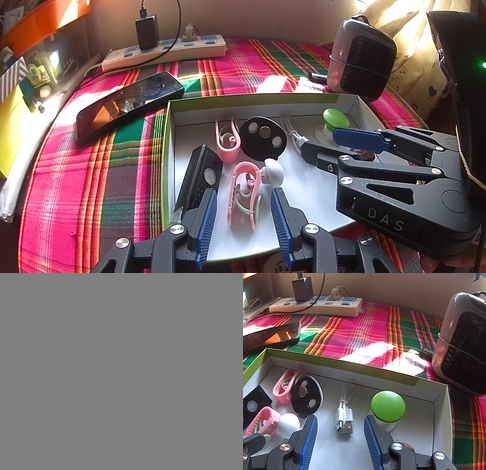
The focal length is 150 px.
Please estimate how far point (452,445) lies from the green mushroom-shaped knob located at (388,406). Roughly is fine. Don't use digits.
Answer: ten centimetres
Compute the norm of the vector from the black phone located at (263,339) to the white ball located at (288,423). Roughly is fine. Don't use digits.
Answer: twenty centimetres
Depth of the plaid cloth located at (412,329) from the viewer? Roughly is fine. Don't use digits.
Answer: thirty centimetres
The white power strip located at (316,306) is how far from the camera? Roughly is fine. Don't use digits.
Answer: thirty-one centimetres
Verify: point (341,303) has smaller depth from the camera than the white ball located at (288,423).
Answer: no
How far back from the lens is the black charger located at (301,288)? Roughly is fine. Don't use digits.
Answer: thirty centimetres
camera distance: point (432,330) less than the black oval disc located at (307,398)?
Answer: no
